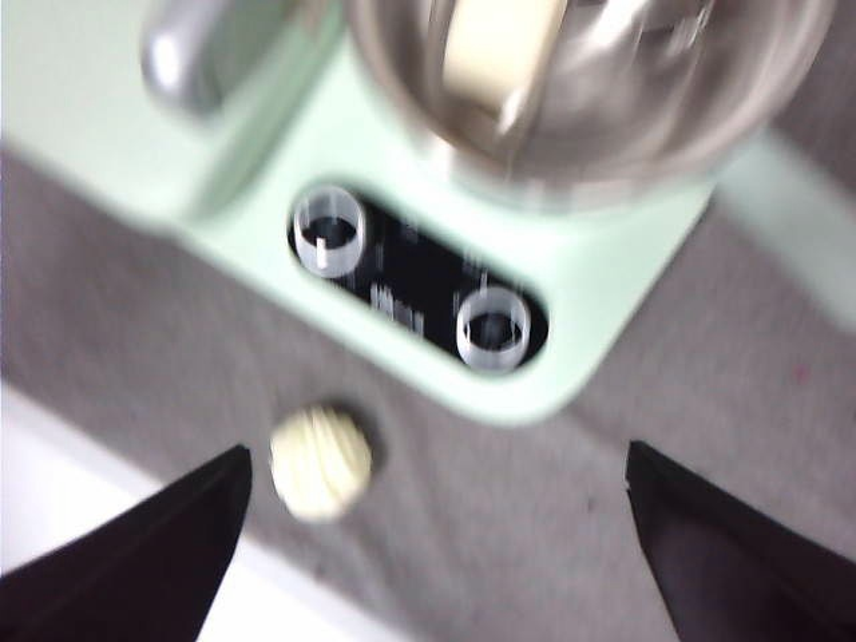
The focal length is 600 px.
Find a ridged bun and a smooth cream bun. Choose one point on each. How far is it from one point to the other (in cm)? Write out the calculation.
Ridged bun: at (323, 462), depth: about 32.3 cm
Smooth cream bun: at (498, 40), depth: about 21.4 cm
Gap in the image plane: about 19.4 cm
Depth gap = 32.3 - 21.4 = 10.9 cm
Straight-line distance = sqrt(gap in the image plane^2 + depth gap^2) = sqrt(19.4^2 + 10.9^2) = 22.3 cm
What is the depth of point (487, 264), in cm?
28.1
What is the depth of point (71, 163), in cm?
26.3
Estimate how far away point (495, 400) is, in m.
0.28
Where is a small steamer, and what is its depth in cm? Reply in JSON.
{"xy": [589, 80], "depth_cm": 23.6}
